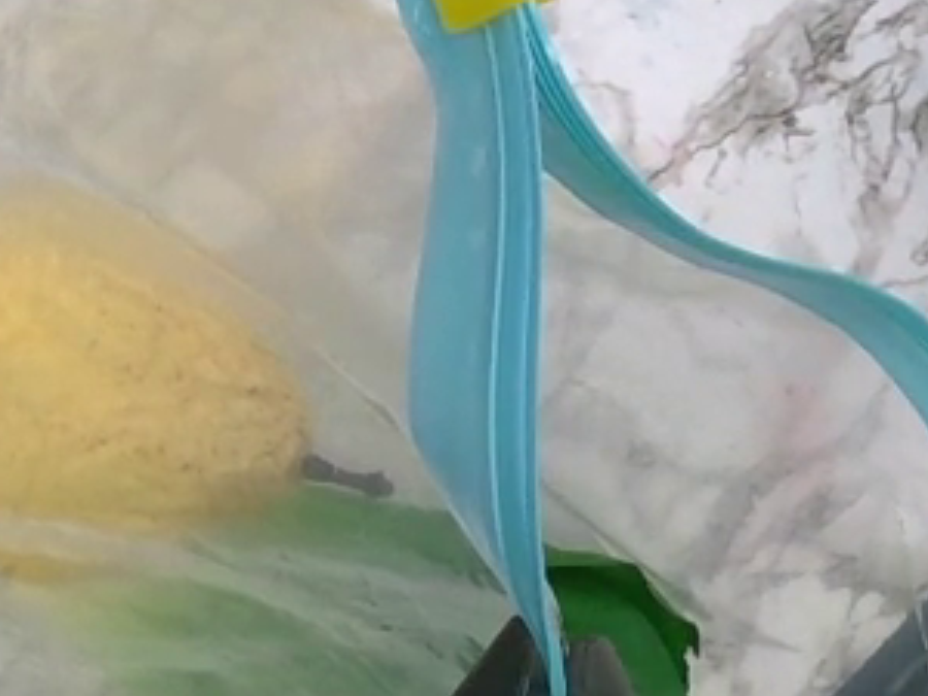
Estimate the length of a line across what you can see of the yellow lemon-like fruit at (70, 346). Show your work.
Actual size ≈ 8.8 cm
Opposite edges: (50, 521), (88, 195)
Size in pixels = √((88 − 50)² + (521 − 195)²) = 328 px
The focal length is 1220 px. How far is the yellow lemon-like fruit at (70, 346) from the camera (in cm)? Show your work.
Depth = focal length × actual size / size in pixels = 1220 × 8.8 / 328 = 32.7 cm
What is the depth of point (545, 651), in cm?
12.9
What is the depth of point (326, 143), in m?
0.355
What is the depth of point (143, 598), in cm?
31.7
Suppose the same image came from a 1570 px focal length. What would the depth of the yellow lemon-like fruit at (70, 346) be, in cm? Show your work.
Depth = focal length × actual size / size in pixels = 1570 × 8.8 / 328 = 42.1 cm
